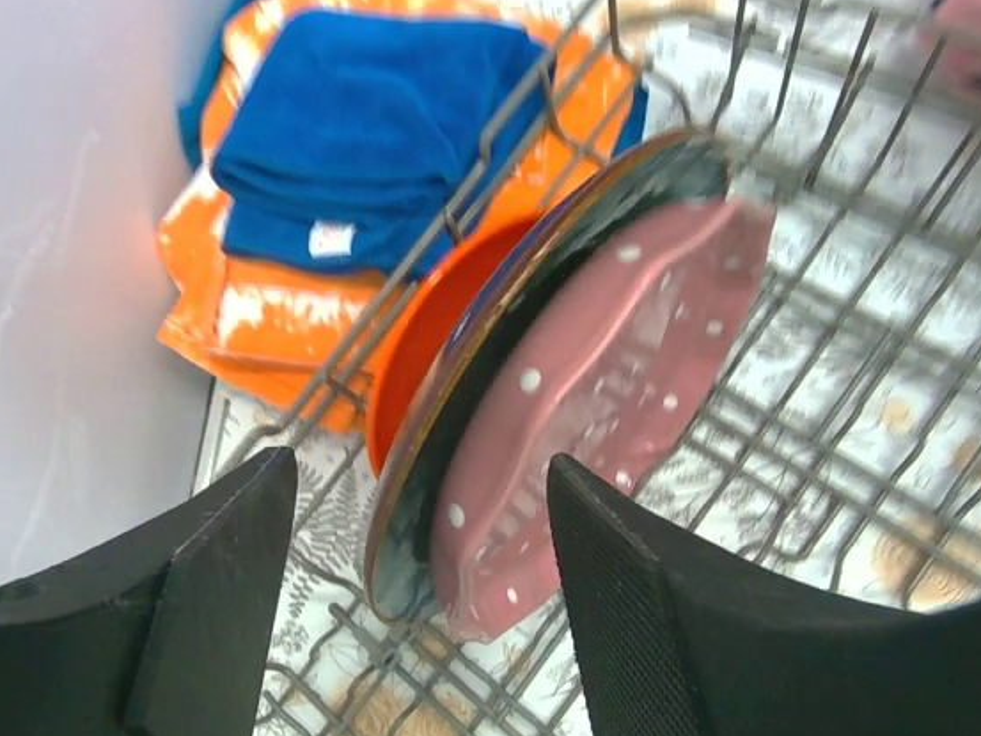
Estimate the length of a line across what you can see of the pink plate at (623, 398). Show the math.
Actual span ≈ 15.9 cm
Edges: (442, 605), (738, 201)
Span in the image = √((738 − 442)² + (605 − 201)²) = 501 px
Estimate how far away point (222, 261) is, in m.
0.396
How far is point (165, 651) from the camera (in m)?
0.080
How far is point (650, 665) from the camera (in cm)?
8.2
